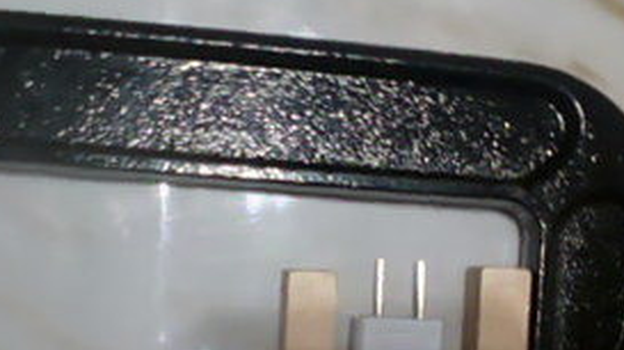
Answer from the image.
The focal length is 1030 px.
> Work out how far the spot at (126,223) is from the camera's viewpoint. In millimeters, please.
318 mm
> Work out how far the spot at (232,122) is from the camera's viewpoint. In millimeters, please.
313 mm
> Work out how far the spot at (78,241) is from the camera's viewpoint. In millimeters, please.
316 mm
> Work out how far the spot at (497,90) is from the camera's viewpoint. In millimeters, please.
319 mm
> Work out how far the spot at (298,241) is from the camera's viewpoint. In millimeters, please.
321 mm
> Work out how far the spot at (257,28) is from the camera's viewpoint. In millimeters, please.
326 mm
